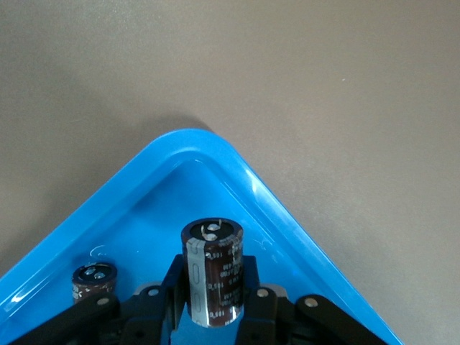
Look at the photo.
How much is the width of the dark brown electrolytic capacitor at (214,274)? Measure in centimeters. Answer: 2.7 cm
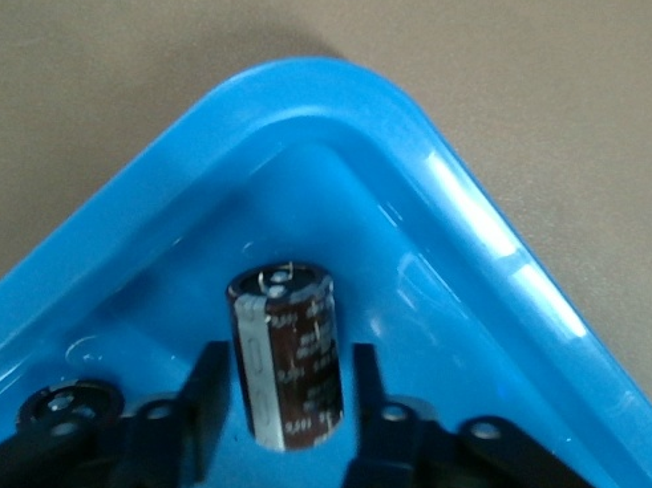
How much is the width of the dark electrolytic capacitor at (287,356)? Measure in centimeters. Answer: 2.8 cm
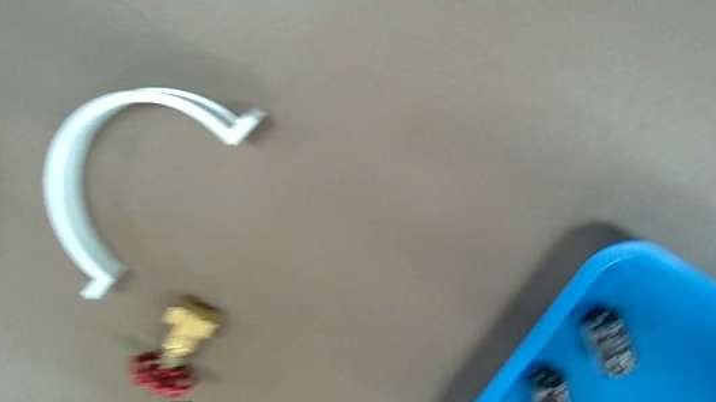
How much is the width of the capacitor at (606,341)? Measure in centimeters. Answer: 3.1 cm
